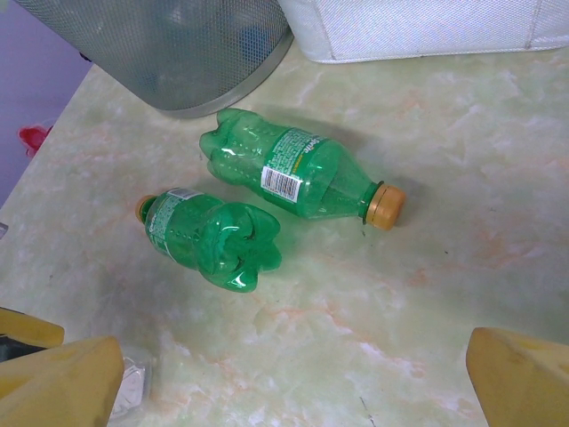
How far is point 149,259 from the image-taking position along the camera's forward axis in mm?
333

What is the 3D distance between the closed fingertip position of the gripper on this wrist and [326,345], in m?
0.158

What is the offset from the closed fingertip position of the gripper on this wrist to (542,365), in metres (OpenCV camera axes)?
(0.049, -0.007, -0.025)

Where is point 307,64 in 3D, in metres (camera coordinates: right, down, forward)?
(0.020, -0.150, 0.347)

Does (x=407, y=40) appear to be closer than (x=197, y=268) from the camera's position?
No

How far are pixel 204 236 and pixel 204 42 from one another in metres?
0.178

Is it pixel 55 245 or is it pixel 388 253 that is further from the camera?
pixel 55 245

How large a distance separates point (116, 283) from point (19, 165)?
14.35 inches

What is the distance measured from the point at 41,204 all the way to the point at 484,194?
0.498 meters

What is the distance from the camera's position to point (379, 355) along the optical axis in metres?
0.224

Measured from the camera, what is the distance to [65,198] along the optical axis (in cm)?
42.7

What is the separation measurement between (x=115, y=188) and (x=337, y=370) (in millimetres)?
314

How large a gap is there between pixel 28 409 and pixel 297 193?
18.9cm

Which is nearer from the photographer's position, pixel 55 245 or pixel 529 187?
pixel 529 187

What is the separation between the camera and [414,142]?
0.883 feet

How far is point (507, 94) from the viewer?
25.4 cm

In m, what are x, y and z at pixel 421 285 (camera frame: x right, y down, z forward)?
(0.090, 0.047, 0.229)

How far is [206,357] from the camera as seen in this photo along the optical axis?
0.890 feet

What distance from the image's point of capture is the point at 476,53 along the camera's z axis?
276 mm

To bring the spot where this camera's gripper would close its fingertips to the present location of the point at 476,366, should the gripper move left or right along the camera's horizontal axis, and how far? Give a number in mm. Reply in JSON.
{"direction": "right", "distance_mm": 47}

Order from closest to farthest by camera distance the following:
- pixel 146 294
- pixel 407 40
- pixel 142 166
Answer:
pixel 407 40, pixel 146 294, pixel 142 166

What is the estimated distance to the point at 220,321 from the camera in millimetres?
278

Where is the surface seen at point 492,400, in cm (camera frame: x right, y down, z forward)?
(4.9, 4.5, 8.2)

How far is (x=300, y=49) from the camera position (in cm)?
35.9

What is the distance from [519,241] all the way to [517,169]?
5.1cm

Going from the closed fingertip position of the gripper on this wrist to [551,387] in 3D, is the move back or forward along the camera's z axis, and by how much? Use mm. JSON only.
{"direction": "back", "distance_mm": 29}

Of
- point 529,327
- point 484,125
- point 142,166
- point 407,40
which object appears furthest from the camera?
point 142,166
